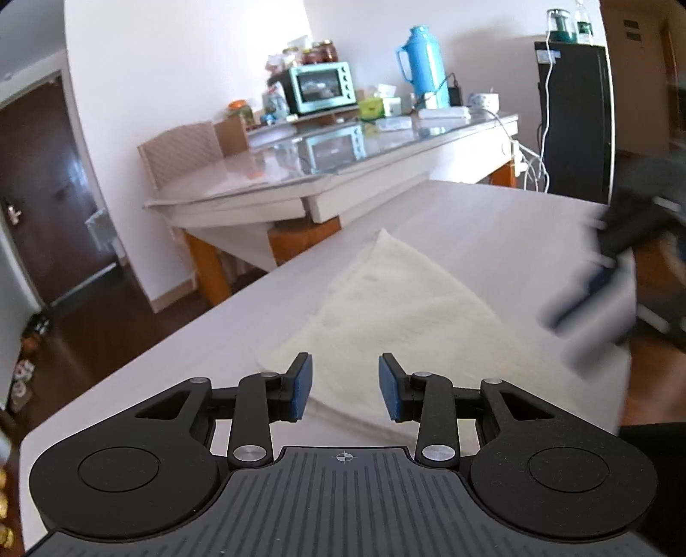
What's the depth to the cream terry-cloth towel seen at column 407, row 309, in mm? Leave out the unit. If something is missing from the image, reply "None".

275

